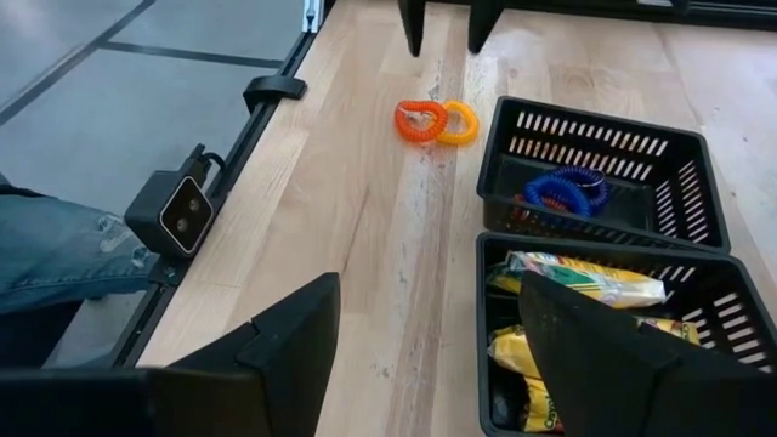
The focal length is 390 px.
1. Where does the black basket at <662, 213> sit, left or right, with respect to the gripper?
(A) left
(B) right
(B)
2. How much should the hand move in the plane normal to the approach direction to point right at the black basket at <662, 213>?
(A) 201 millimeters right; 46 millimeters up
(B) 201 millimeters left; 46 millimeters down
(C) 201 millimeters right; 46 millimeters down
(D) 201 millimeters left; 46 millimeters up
(C)
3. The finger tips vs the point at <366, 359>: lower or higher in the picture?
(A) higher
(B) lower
(A)
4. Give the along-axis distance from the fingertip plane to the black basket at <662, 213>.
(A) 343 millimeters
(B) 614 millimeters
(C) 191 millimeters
(C)
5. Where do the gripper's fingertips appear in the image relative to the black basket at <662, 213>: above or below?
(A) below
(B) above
(A)
